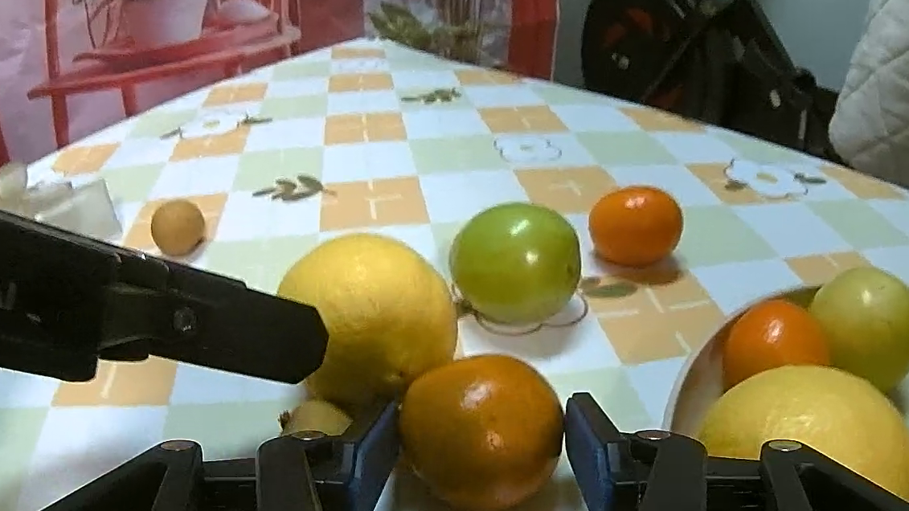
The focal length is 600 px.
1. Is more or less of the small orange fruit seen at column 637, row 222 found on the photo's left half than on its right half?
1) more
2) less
2) less
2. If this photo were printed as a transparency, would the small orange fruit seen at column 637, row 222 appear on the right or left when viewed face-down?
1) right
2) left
2) left
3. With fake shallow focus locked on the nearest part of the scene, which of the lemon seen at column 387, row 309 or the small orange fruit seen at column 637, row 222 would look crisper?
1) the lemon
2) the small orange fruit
1) the lemon
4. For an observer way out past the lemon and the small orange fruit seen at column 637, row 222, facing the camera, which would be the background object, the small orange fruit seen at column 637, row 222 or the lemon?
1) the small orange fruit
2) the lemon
2) the lemon
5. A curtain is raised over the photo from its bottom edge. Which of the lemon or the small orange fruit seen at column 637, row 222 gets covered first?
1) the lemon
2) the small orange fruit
1) the lemon
